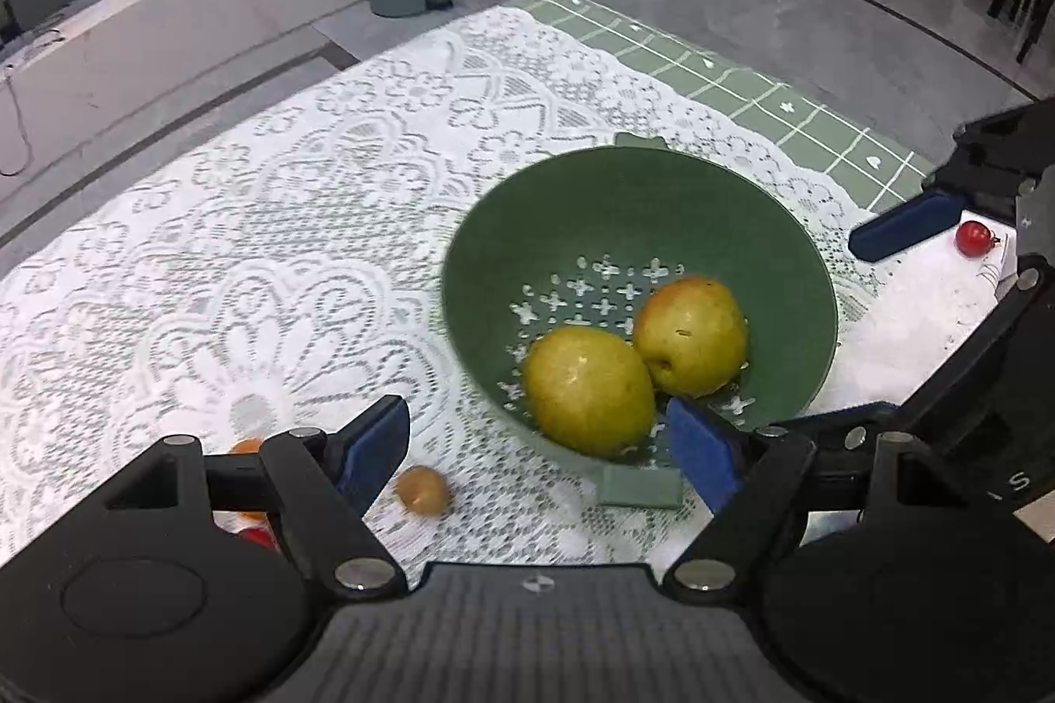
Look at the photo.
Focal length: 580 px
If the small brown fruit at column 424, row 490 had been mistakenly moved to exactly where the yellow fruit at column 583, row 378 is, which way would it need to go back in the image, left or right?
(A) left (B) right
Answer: A
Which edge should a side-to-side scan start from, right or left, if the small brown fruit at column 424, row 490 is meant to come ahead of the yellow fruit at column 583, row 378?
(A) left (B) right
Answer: A
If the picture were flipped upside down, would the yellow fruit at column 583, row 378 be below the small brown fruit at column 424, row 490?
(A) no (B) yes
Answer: B
